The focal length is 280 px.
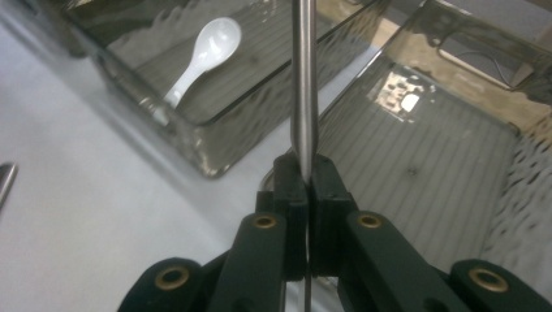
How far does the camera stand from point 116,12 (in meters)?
0.234

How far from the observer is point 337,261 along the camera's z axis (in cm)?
7.8

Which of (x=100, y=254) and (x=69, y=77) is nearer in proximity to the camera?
(x=100, y=254)

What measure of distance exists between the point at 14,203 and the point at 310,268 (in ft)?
0.771

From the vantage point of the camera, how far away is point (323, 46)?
0.744ft

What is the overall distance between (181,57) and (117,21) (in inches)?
2.64

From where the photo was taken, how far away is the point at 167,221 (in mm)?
209

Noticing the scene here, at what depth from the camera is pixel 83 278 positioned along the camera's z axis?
0.184m

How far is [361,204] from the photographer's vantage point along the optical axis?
0.230 meters

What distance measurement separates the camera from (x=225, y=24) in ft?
0.948

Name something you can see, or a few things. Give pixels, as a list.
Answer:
- thin metal rod (302, 83)

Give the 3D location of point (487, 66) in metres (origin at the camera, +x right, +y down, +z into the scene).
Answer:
(0.206, -0.087, 0.273)

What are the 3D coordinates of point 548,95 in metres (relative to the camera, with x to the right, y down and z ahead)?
(0.251, -0.056, 0.259)

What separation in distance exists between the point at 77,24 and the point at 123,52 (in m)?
0.065

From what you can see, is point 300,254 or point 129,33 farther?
point 129,33

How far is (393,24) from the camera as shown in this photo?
1.081ft

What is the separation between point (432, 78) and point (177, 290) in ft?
1.127

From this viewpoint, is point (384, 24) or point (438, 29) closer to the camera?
point (438, 29)
